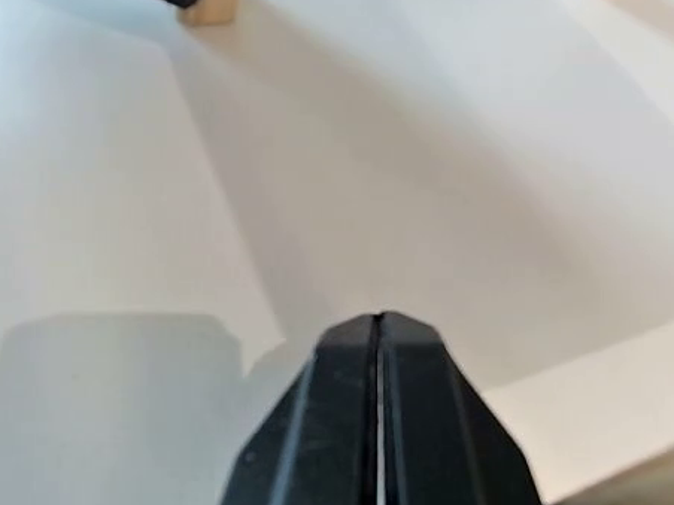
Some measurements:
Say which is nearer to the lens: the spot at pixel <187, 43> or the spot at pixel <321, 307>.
The spot at pixel <321, 307>.
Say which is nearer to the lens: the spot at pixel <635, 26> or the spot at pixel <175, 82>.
The spot at pixel <175, 82>.
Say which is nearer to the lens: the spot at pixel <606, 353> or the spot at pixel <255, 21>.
The spot at pixel <606, 353>.
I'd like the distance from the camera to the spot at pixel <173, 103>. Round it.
6 inches.
